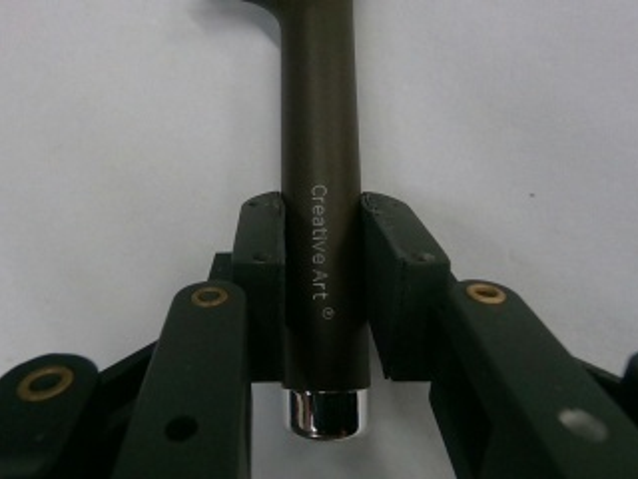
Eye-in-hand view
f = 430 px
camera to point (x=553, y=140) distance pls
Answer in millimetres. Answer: 109 millimetres or so.
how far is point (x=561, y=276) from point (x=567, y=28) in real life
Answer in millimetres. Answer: approx 64 millimetres
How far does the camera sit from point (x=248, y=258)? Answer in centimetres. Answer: About 7.1 centimetres.
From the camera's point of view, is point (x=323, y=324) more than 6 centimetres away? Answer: yes
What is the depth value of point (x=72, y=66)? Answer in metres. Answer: Depth: 0.127 metres.
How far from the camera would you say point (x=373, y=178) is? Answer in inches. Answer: 4.4 inches from the camera.
